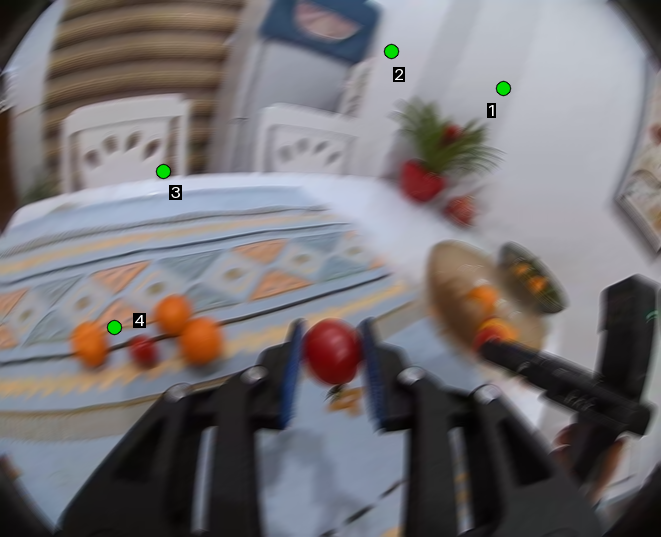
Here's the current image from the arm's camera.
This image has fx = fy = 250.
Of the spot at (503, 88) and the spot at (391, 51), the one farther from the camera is the spot at (391, 51).
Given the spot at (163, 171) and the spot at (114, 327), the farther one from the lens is the spot at (163, 171).
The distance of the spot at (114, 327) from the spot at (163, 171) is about 569 mm.
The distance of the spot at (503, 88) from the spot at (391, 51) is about 417 mm.
